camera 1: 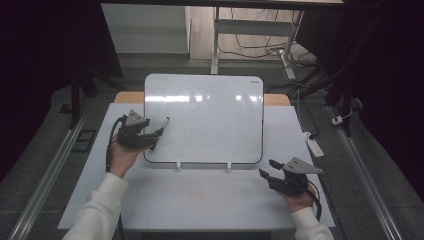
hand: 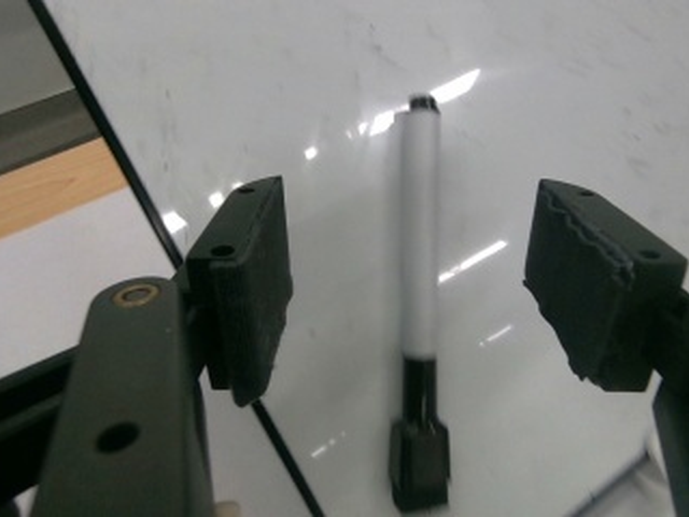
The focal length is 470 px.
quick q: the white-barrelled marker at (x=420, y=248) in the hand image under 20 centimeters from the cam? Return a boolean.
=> True
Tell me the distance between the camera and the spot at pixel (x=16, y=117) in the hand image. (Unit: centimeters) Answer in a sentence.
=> It's 121.9 centimeters away.
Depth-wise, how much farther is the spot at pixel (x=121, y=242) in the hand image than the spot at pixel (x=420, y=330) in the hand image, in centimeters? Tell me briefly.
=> Estimated 15.5 centimeters.
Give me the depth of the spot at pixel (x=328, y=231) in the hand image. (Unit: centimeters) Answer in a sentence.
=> I'd estimate 13.7 centimeters.
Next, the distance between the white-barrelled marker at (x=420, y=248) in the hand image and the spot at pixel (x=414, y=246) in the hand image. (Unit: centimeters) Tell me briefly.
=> Close to 0.2 centimeters.
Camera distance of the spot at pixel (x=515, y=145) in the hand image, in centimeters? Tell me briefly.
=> Roughly 15.2 centimeters.
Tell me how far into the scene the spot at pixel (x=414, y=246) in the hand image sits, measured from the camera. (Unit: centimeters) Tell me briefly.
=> Estimated at 14.3 centimeters.
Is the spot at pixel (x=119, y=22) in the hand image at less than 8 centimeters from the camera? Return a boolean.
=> False
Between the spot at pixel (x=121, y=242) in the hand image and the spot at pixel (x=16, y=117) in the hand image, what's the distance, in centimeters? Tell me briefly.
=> Roughly 119.1 centimeters in a straight line.
